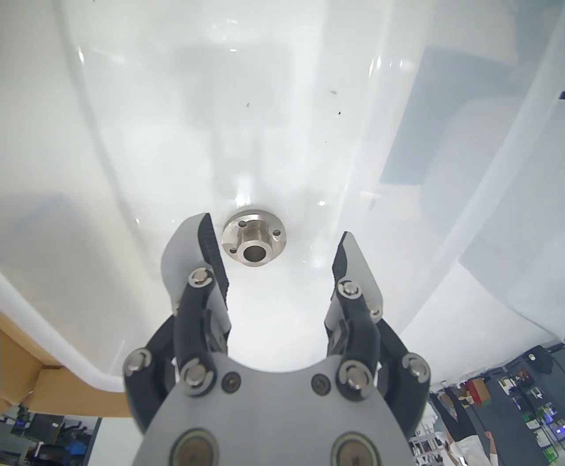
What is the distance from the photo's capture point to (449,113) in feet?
0.466

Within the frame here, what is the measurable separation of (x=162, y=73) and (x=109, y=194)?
0.310ft

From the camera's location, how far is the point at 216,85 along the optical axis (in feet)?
0.395

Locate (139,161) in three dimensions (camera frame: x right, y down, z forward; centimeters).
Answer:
(-9.4, -5.1, 14.1)

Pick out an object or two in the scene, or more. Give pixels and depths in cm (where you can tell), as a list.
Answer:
- flanged metal hub (254, 238): 16.3 cm
- clear tray (102, 177)

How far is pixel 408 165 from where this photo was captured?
0.163 m

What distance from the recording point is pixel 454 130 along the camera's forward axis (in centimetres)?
15.0

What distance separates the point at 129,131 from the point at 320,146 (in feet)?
0.415

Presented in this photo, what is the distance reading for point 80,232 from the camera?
169 mm

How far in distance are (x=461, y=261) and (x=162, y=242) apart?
1.037 feet

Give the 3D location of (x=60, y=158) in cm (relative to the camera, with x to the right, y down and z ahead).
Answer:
(-14.7, -5.3, 13.4)

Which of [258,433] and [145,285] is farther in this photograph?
[145,285]

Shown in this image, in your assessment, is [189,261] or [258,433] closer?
[258,433]

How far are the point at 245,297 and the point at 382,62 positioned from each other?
23.3 cm

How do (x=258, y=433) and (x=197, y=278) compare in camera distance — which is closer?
(x=258, y=433)

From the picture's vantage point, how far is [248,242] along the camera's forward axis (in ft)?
0.535

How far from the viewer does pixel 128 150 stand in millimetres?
137

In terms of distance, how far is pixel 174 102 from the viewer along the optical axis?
123 millimetres
